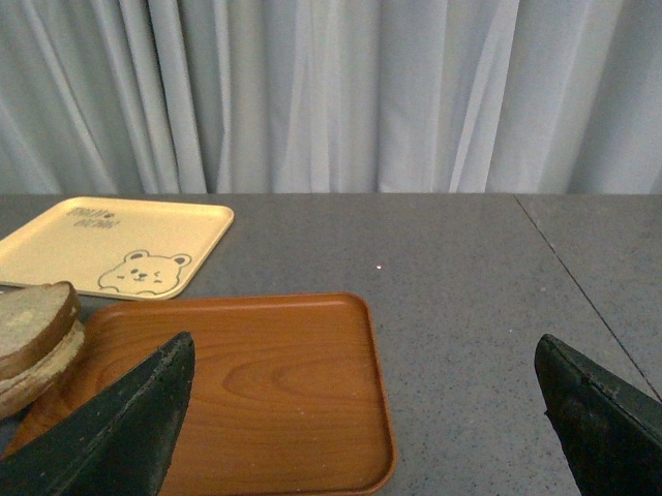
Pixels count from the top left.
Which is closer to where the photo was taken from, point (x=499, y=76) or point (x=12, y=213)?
point (x=499, y=76)

